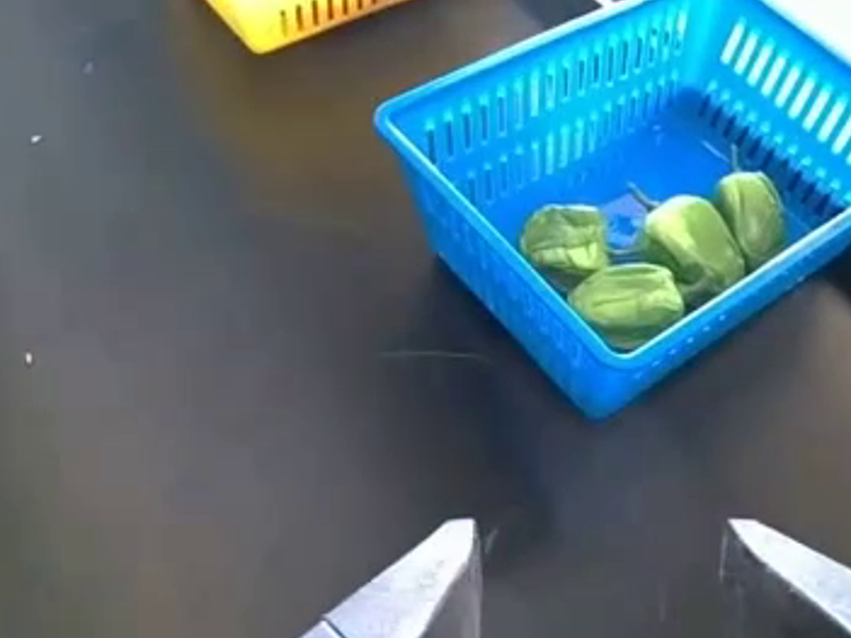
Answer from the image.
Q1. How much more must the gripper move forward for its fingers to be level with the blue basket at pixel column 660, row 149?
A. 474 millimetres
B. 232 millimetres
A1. B

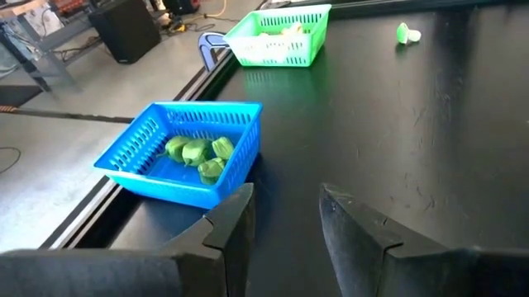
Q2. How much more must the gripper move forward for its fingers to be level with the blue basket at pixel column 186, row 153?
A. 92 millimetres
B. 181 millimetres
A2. B

